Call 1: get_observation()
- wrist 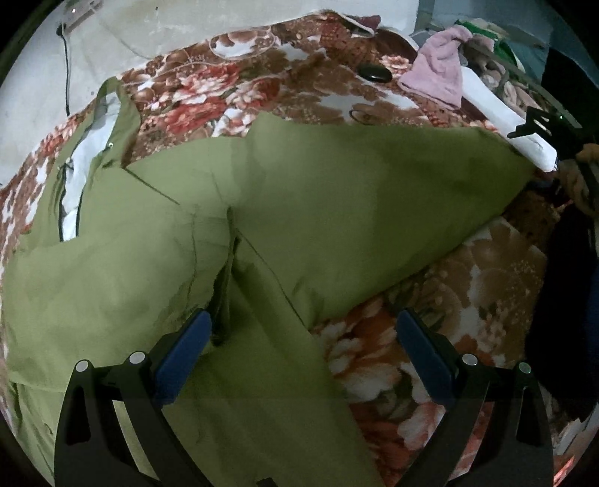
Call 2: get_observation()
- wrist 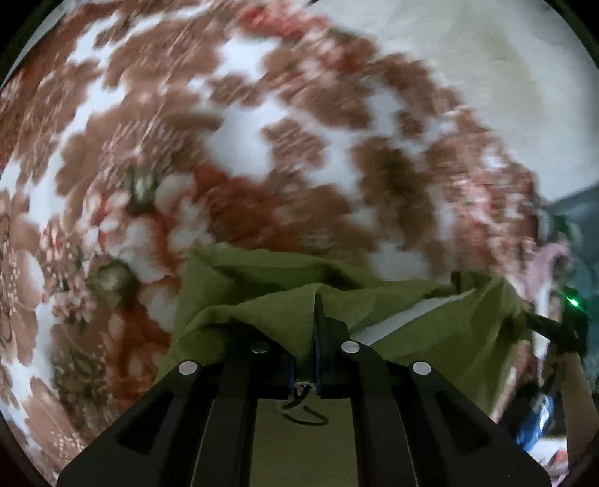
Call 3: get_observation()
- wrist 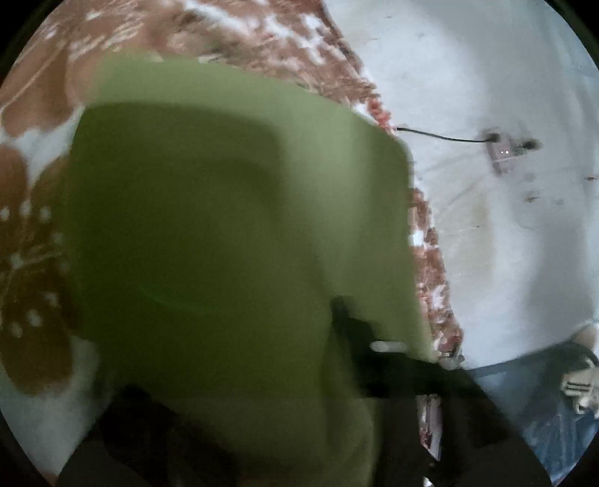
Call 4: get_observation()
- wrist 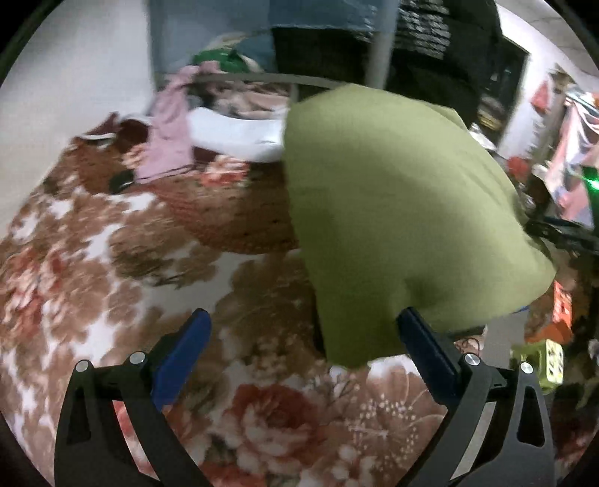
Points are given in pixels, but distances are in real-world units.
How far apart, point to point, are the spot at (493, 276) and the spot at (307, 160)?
16.9 centimetres

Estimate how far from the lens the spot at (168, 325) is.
27.8 centimetres

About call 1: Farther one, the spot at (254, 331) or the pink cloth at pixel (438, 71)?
The pink cloth at pixel (438, 71)

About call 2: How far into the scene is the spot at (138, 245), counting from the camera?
17.0 centimetres

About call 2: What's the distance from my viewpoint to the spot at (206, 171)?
21.1 centimetres

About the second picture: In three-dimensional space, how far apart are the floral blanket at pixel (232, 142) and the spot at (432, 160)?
38.3 centimetres

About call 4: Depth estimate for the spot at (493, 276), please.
12.0 centimetres

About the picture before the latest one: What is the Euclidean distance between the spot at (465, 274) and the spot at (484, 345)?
51.2 centimetres

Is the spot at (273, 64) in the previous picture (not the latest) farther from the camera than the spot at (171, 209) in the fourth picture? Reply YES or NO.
NO

